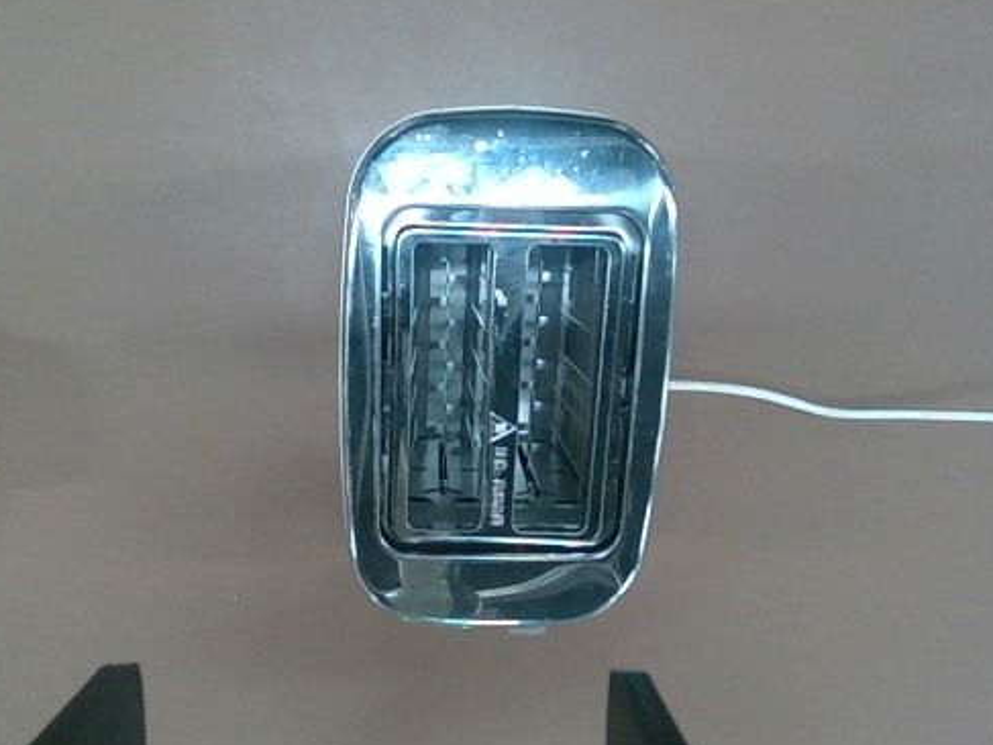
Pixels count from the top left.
Would the gripper still be short of the toaster seen at (508, 388) after advancing 300 mm in the direction it points? Reply YES or NO.
NO.
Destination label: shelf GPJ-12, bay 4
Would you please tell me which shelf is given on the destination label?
GPJ-12
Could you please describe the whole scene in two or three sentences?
A shiny, chrome-topped two-slot toaster is seen from above on a plain brownish surface, and its slots are empty. A white cord runs from its right side to the edge of the photo. Two dark gripper fingertips are visible along the bottom edge.
How far to the side of the end effector does the toaster seen at (508, 388) lie in mm? Roughly is fine. Tell me briefly.
49 mm to the right.
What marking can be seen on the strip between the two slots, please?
A triangle symbol with lettering
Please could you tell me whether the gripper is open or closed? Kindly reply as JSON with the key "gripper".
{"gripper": "open"}
